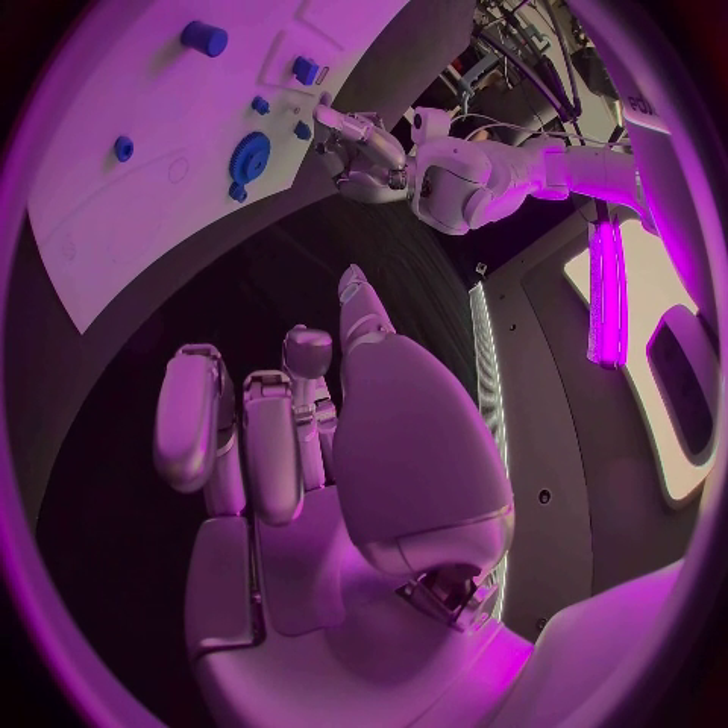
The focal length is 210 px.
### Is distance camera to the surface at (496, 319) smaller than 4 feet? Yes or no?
No.

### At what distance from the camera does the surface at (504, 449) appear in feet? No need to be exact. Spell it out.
Four feet.

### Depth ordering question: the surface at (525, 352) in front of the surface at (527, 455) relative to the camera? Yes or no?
No.

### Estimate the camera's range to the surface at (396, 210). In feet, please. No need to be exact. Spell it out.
Six feet.

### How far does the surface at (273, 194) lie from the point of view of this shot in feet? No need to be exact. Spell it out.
One foot.

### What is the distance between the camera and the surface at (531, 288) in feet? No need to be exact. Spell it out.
Six feet.

